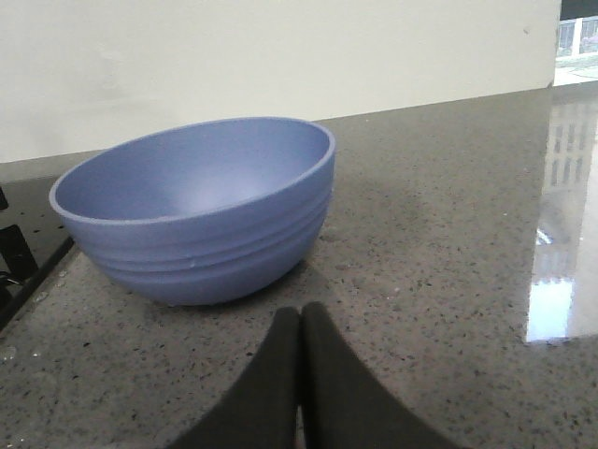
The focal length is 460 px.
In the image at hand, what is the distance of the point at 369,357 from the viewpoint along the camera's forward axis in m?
0.20

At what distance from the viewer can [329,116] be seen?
22.60 inches

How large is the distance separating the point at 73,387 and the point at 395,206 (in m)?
0.22

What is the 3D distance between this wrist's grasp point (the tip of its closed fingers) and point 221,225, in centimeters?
8.7

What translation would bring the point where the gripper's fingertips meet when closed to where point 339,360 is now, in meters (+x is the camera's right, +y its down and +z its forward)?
(0.006, -0.005, -0.032)

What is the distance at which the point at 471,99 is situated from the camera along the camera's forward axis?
1.787ft

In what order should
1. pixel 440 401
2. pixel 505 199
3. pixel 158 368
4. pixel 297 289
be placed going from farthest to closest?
pixel 505 199, pixel 297 289, pixel 158 368, pixel 440 401

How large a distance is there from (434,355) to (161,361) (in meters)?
0.12

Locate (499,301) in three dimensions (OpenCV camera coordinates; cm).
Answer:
(9.5, 4.2, 22.2)

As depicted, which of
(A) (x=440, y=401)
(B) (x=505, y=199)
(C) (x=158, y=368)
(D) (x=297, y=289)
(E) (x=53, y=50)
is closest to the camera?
(A) (x=440, y=401)

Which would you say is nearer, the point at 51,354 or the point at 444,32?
the point at 51,354

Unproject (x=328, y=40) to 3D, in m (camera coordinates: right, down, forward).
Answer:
(0.030, -0.203, 0.535)

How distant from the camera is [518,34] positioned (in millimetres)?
542

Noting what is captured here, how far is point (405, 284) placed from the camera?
0.24 metres

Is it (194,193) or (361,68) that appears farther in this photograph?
(361,68)

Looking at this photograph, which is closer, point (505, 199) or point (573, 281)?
point (573, 281)

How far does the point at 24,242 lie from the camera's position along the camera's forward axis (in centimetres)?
34.1

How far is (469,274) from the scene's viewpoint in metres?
0.24

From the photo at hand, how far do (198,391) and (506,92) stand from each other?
529 mm

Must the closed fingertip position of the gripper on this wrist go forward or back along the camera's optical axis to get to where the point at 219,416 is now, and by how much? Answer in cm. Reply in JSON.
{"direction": "back", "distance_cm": 4.8}

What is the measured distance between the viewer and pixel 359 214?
323mm

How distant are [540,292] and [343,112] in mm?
390

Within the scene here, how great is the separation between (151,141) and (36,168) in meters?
0.30

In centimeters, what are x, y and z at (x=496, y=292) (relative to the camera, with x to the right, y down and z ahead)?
(9.6, 3.8, 22.8)

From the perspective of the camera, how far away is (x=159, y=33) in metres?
0.52

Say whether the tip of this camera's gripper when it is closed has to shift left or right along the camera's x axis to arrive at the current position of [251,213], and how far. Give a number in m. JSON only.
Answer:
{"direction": "left", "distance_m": 0.023}

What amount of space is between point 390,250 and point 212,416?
0.709ft
